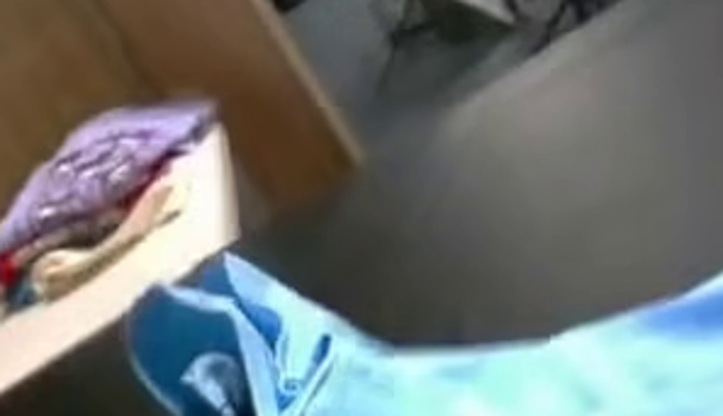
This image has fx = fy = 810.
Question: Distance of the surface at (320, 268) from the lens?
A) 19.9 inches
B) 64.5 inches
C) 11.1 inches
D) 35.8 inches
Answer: A

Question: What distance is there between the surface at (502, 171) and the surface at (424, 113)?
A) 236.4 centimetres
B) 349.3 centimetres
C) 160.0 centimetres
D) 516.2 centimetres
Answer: A

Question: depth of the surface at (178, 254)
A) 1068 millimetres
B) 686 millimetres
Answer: B

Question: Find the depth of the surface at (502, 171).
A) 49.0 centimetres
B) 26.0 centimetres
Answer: A

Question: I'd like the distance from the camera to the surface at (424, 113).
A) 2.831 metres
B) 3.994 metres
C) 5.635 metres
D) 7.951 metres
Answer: A

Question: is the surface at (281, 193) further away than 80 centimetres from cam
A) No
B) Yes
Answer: B

